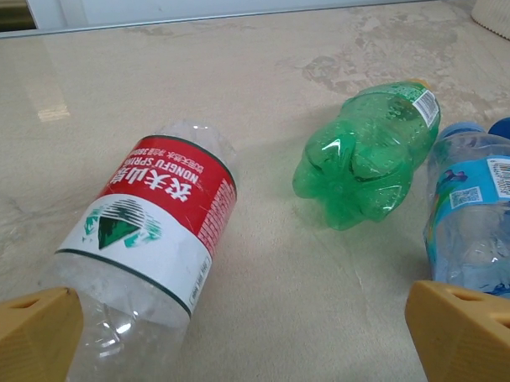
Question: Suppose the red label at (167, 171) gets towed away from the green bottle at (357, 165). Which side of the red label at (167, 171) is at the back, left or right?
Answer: Right.

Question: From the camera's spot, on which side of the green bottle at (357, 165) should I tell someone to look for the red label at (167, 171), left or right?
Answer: Left.

